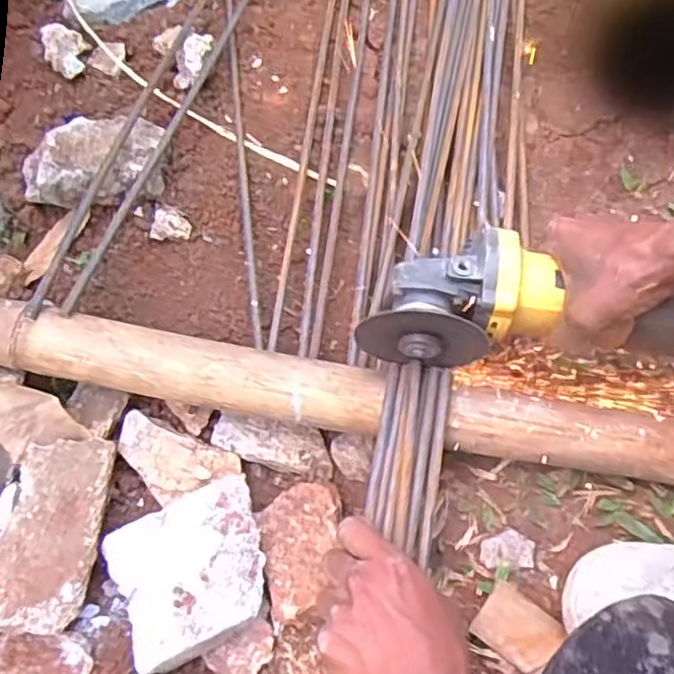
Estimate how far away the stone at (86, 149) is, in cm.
61.2
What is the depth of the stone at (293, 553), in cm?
49.9
